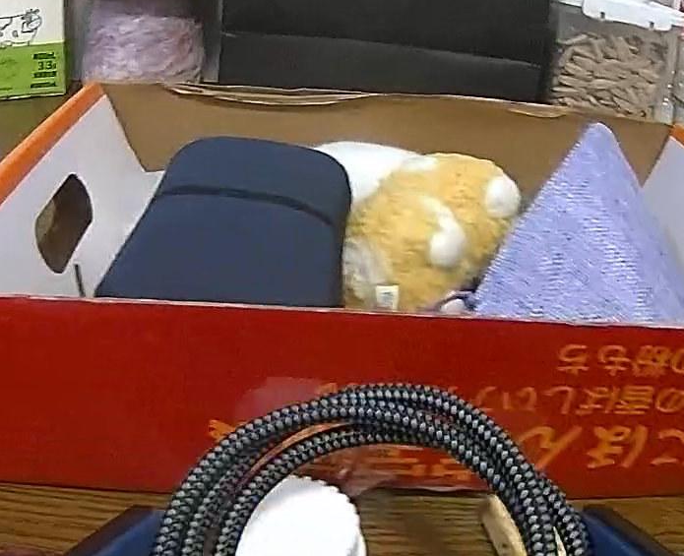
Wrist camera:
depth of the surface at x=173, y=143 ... 39.3 centimeters
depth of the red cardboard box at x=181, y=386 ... 19.0 centimeters
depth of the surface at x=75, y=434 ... 19.9 centimeters
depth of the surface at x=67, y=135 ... 31.4 centimeters
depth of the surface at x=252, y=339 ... 18.3 centimeters
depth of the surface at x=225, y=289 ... 20.4 centimeters
